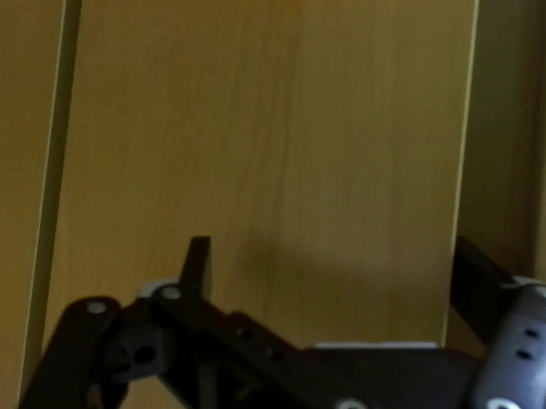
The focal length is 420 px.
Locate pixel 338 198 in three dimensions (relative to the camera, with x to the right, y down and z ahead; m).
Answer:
(0.025, -0.002, 0.165)

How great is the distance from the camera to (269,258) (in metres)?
0.17

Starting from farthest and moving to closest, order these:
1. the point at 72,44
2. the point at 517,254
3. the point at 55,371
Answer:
the point at 72,44, the point at 517,254, the point at 55,371

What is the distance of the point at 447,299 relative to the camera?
149mm

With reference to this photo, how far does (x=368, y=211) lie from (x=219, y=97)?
0.277 feet

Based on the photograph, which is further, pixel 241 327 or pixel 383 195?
pixel 383 195

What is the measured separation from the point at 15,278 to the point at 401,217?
0.734ft

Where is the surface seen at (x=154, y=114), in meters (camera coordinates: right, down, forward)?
(-0.059, -0.045, 0.204)

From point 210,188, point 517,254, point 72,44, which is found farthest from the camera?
point 72,44

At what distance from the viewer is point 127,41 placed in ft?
0.71

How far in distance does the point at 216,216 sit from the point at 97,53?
0.395 feet

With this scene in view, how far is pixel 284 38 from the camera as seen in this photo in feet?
0.59

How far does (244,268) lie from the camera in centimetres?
17.7

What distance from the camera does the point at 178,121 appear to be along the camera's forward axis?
0.647 feet

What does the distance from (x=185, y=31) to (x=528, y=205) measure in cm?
16.4

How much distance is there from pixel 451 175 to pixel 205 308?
0.326 feet

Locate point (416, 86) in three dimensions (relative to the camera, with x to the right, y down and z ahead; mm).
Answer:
(52, -44, 158)

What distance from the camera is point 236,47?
0.19 meters

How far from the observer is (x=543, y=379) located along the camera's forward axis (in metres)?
0.08

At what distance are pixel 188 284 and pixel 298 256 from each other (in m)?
0.06

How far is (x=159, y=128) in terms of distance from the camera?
7.94 inches

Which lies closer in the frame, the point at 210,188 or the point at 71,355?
the point at 71,355

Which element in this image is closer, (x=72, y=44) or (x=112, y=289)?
(x=112, y=289)
